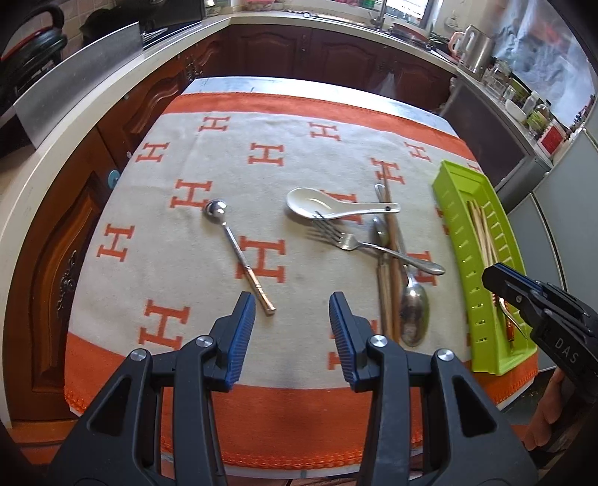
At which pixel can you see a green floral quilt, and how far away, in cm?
This photo doesn't show any green floral quilt.
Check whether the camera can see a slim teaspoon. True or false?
true
